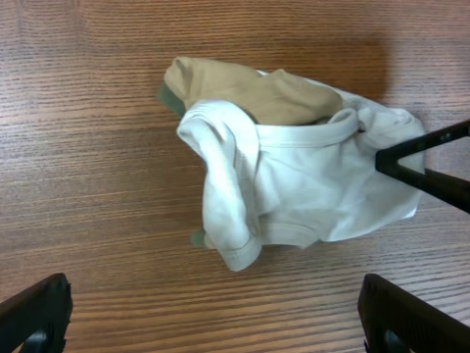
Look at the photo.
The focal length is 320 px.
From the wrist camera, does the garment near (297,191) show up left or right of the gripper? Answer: Right.
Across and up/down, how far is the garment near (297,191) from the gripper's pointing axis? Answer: Right by 5.7 centimeters, then down by 3.7 centimeters.
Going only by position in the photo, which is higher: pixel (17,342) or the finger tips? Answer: The finger tips.
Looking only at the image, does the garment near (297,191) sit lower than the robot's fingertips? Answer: No.
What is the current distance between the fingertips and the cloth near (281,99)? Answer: 15.1 centimeters.
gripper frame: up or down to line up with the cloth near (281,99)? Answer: Up.
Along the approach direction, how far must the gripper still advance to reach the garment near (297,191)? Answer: 13.0 centimeters.
